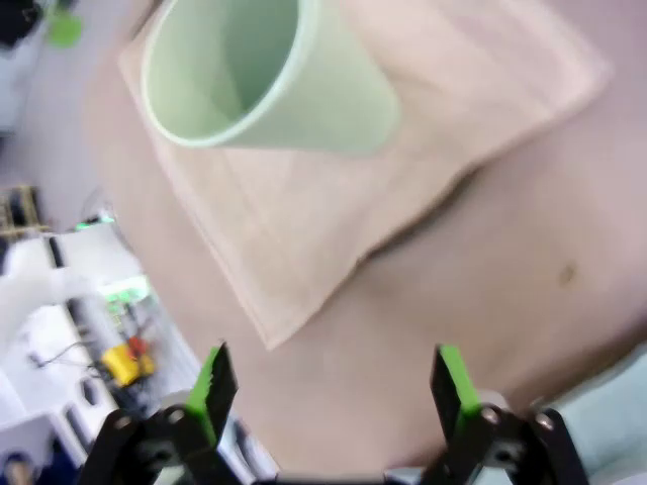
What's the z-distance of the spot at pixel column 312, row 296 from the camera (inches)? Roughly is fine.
12in
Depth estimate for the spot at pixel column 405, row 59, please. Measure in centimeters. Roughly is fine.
23cm
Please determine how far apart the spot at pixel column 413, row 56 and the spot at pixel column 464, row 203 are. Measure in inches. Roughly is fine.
4in
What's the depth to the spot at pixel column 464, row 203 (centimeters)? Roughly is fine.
24cm
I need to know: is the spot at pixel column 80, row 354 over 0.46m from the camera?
yes
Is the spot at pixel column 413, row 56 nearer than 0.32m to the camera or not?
yes
